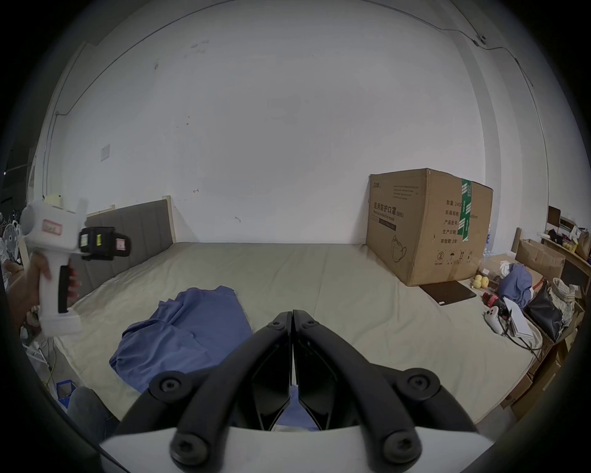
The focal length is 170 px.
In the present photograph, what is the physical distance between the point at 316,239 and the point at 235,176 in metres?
0.727

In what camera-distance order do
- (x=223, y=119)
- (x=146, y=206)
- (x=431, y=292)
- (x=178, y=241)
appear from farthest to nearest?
(x=178, y=241) → (x=223, y=119) → (x=146, y=206) → (x=431, y=292)

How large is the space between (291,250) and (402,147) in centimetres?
108.7

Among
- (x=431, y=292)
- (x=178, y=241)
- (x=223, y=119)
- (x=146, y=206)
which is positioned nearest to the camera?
(x=431, y=292)

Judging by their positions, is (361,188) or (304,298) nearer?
(304,298)

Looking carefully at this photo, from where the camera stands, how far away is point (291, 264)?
875 millimetres

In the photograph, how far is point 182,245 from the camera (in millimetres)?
1143

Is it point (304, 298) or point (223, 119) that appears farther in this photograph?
point (223, 119)

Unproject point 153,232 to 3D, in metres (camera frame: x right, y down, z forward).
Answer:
(-0.991, -0.029, 0.961)

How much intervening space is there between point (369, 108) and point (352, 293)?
1.199 m

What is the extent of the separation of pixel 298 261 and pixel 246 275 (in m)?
0.285

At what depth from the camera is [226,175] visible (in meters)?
1.121

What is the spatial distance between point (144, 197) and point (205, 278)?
46.23 inches

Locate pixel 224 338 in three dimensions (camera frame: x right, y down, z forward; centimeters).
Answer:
(-19.0, 27.3, 39.4)

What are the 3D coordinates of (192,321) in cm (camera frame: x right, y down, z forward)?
(-32.0, 26.0, 44.2)

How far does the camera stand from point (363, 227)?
3.933 ft

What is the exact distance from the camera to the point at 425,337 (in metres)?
0.362

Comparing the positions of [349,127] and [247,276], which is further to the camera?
[349,127]

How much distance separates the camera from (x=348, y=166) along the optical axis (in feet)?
3.555

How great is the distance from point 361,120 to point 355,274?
101.2 centimetres

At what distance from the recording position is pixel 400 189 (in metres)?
0.733

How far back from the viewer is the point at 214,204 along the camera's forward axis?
1.179 m

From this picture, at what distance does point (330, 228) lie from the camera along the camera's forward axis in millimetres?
1209
